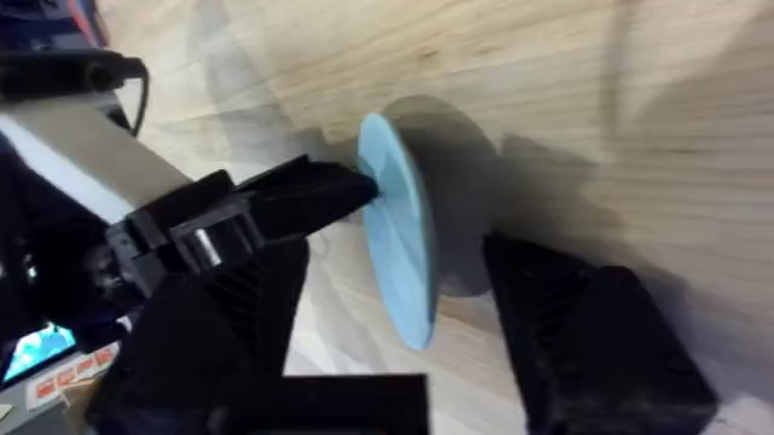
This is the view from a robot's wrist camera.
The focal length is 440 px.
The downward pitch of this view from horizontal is 33°.
